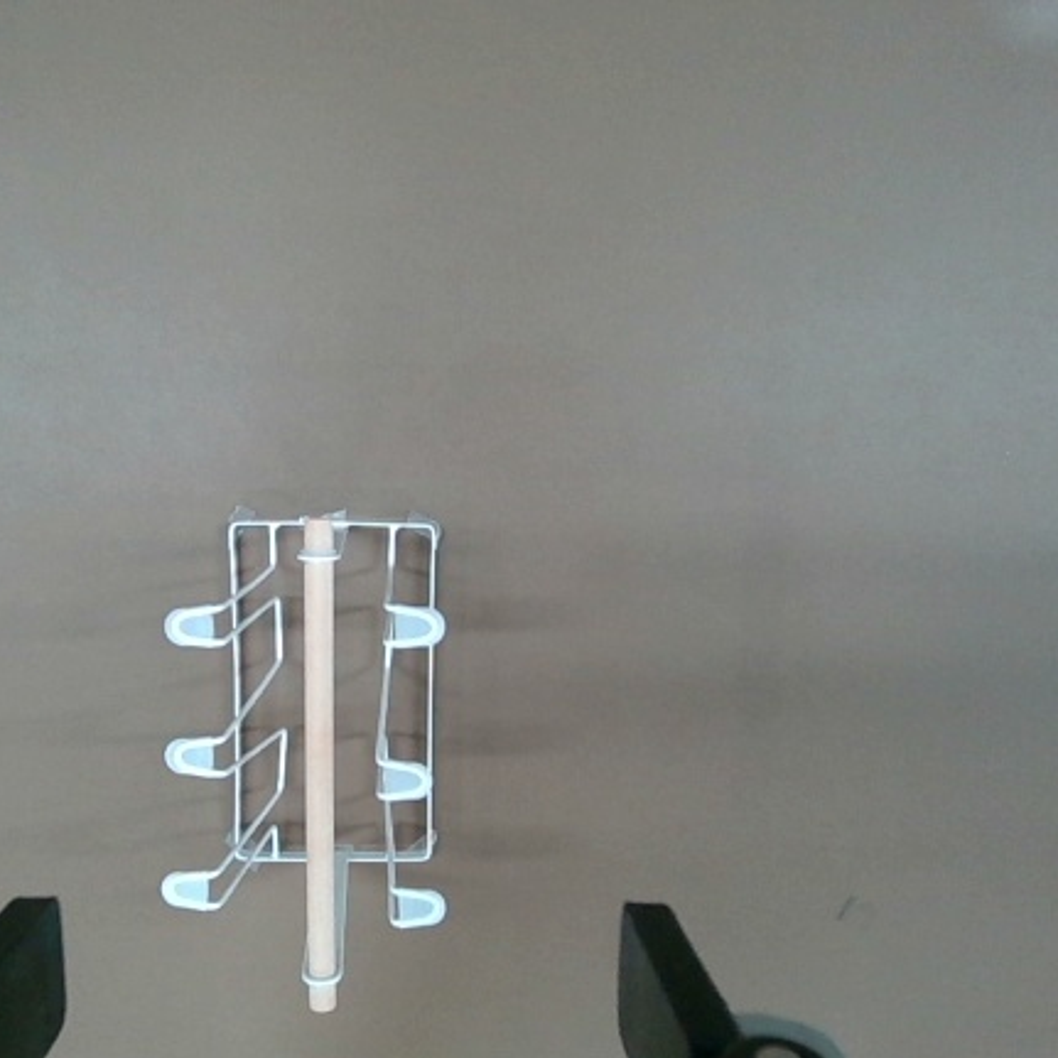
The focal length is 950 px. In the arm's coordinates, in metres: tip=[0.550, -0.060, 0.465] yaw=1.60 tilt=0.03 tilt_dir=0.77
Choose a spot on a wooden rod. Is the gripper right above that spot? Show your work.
Wooden rod: pixel (320, 529)
Spot straight below the gripper: (372, 617)
Error right in the image ≈ -0.020 m
Error up in the image ≈ 0.065 m
Image right, in the arm's axes = (cos(yaw), sin(yaw)) = (cos(1.60), sin(1.60)) = (-0.029, 1.000)
Image up, in the arm's axes = (-sin(yaw), cos(yaw)) = (-1.000, -0.029)
Move = error right × image right + error up × image up = -0.020 × (-0.029, 1.000) + 0.065 × (-1.000, -0.029) = (-0.064, -0.022) m
Goal = tip + move = (0.550, -0.060) + (-0.064, -0.022) = (0.486, -0.082) m
Distance to move = √((-0.064)² + (-0.022)²) = 0.068 m
Lined up (within 0.02 m)? 0.068 ≥ 0.02, so no
